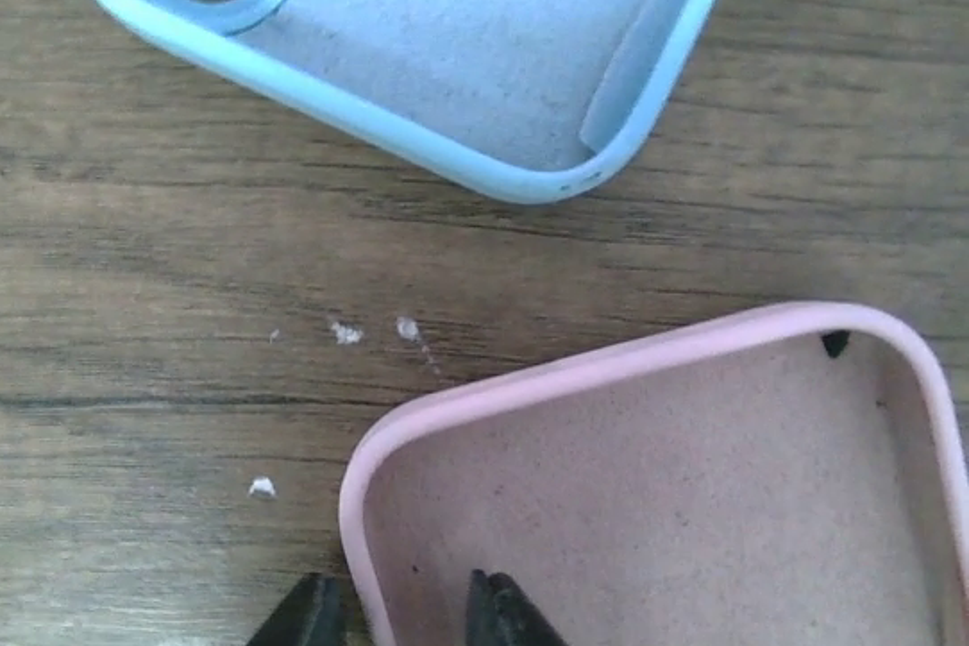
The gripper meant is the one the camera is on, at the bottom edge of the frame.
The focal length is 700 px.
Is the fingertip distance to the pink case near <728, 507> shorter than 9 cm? Yes.
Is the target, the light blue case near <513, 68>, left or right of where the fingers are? Right.
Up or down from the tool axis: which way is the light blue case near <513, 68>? Up.
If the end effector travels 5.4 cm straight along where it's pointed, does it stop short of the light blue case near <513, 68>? No.
